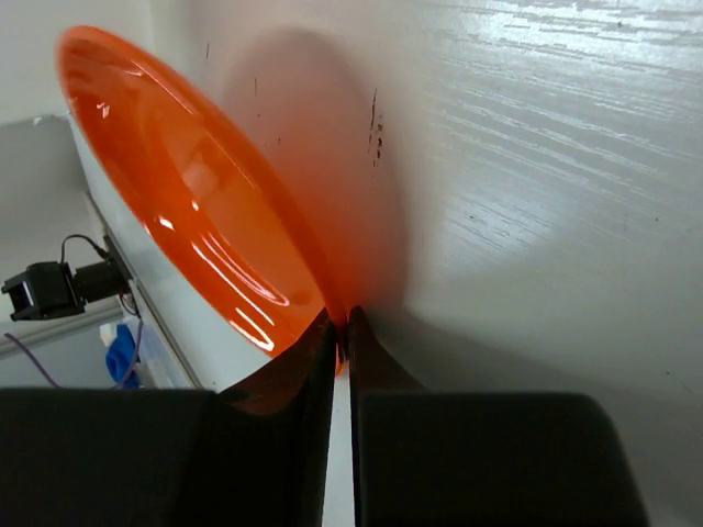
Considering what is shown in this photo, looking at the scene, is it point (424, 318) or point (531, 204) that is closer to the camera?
point (531, 204)

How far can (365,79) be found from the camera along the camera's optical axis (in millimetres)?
107

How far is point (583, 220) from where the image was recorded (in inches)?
2.89

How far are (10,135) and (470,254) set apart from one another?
99.9 centimetres

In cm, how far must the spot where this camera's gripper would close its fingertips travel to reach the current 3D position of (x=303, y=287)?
2.9

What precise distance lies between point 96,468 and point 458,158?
0.08 meters

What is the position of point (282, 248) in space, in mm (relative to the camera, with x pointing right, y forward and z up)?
(-31, 171, 5)

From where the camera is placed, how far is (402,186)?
108mm

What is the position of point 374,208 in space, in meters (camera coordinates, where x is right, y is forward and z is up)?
(0.004, 0.121, 0.015)

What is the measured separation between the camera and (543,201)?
79mm

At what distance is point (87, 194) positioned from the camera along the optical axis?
91.2cm

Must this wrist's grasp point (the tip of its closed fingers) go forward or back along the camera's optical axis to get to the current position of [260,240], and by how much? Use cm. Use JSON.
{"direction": "forward", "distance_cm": 3.3}

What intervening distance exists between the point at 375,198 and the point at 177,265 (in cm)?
15.0

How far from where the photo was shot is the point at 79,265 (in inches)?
38.07

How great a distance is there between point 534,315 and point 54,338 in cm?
118.1

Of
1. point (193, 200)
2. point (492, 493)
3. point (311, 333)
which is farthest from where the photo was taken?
point (193, 200)

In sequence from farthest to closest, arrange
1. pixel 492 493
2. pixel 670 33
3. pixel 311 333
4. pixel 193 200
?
pixel 193 200 > pixel 311 333 > pixel 670 33 > pixel 492 493

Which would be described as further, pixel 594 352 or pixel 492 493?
pixel 594 352

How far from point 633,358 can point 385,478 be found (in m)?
0.06

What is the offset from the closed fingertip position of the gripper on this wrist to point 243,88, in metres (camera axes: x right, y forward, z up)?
(-0.039, 0.014, 0.085)

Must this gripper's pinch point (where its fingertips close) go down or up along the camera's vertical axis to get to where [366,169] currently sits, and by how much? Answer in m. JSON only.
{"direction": "up", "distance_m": 0.044}

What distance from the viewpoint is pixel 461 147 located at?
0.09m

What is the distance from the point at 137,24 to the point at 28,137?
0.78m

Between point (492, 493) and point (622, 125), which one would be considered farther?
point (622, 125)

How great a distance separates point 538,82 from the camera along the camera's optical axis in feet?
0.24

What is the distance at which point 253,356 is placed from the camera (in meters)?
0.27

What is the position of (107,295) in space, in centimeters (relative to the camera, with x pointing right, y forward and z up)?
(-42.7, 71.8, -5.9)
